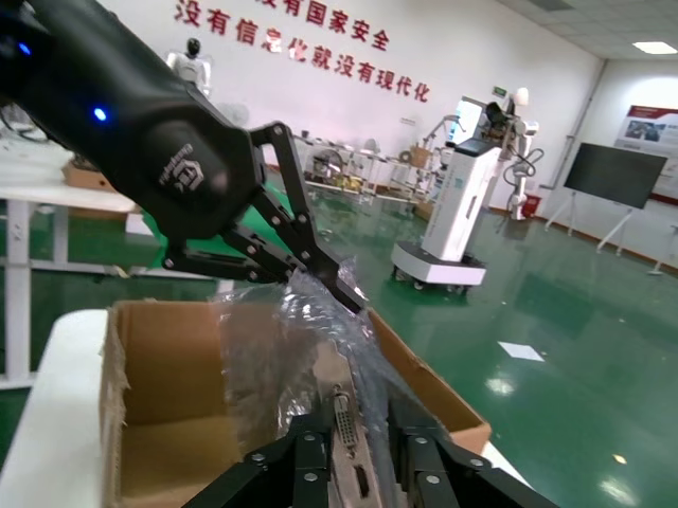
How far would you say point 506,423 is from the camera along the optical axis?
1.905 meters

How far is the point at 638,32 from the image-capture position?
5881 millimetres

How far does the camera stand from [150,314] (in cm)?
44.0

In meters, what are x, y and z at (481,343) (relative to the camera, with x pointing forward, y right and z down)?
(2.663, 0.902, 0.559)

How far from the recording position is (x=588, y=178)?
274.09 inches

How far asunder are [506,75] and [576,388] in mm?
5620

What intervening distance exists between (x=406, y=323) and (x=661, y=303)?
405.0cm

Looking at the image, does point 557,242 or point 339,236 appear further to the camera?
point 557,242

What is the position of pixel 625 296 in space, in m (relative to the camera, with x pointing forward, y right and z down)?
(4.731, 3.276, 0.464)

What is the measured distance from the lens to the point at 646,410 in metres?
2.394

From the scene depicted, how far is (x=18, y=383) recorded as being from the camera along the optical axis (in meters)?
1.361

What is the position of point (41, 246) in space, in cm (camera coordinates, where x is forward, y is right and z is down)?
(237.4, -173.1, -6.1)

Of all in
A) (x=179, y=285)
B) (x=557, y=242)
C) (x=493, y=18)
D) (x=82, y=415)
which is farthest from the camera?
(x=557, y=242)

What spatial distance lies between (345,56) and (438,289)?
374.6cm

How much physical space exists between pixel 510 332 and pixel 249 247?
3.007 m

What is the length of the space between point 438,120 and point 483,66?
1.086 meters

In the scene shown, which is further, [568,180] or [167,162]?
[568,180]

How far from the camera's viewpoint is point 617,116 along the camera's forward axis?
6.869m

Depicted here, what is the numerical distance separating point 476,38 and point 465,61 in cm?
36.2

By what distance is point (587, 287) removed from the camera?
472.5cm

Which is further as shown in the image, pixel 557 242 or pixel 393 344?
pixel 557 242

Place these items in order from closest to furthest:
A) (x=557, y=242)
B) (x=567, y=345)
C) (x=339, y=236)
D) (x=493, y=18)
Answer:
(x=567, y=345) → (x=339, y=236) → (x=493, y=18) → (x=557, y=242)

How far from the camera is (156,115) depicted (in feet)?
0.723
